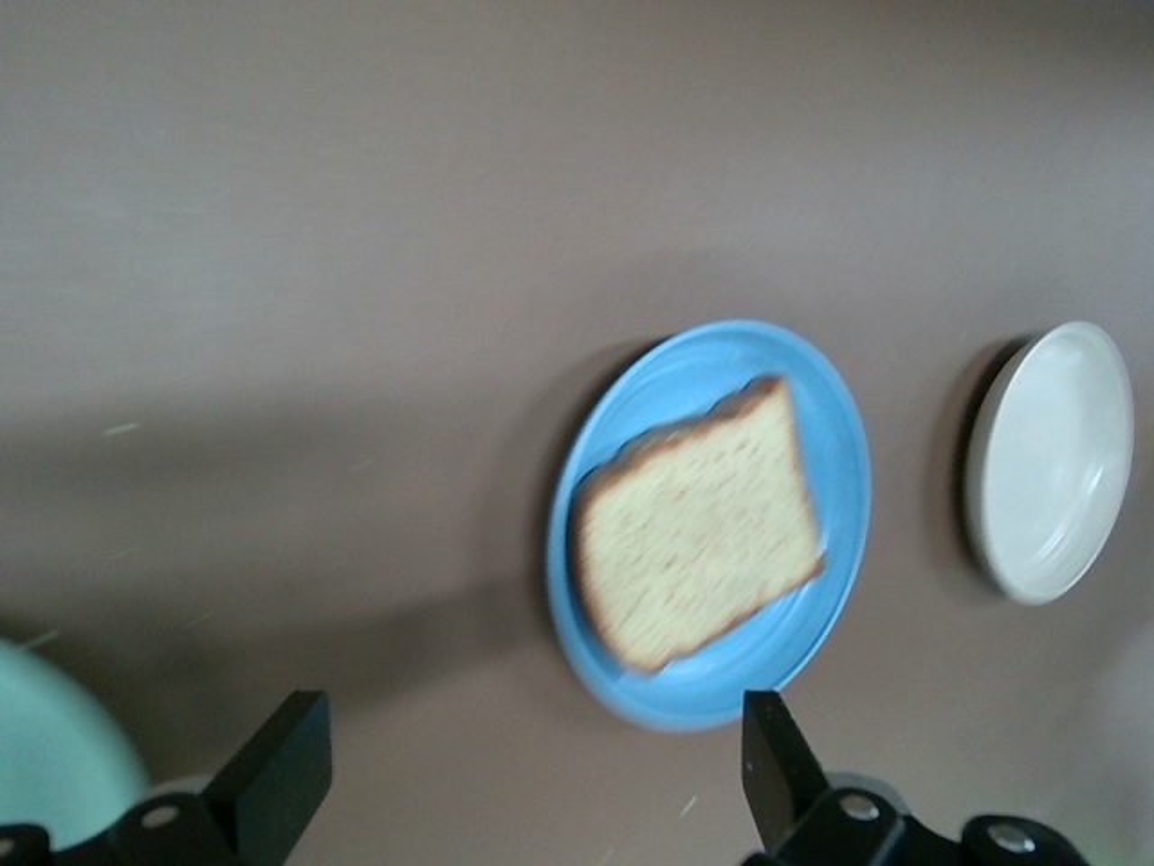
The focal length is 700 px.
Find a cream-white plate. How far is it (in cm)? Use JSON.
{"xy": [1052, 446], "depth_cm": 52.8}
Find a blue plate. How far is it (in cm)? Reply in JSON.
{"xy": [707, 361], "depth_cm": 34.6}
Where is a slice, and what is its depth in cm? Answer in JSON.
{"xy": [695, 527], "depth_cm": 34.0}
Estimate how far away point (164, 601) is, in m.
0.245
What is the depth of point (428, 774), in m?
0.305
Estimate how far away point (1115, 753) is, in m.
0.662
